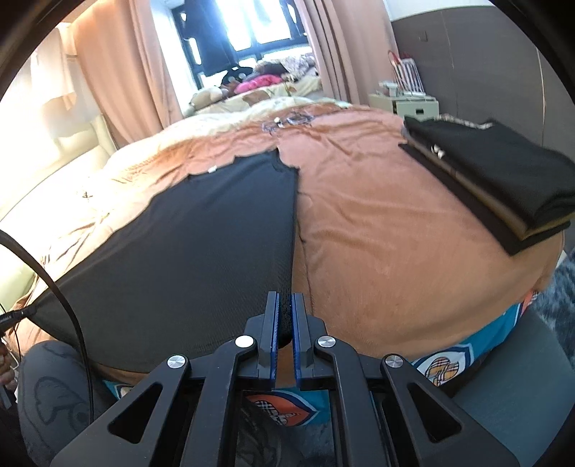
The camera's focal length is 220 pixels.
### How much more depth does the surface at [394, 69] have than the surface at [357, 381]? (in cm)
113.9 centimetres

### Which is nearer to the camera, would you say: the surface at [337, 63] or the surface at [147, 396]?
The surface at [147, 396]

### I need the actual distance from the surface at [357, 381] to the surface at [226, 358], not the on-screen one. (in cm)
4.5 centimetres

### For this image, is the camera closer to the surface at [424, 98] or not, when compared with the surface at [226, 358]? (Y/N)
N

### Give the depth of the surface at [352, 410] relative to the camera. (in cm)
4.6 centimetres

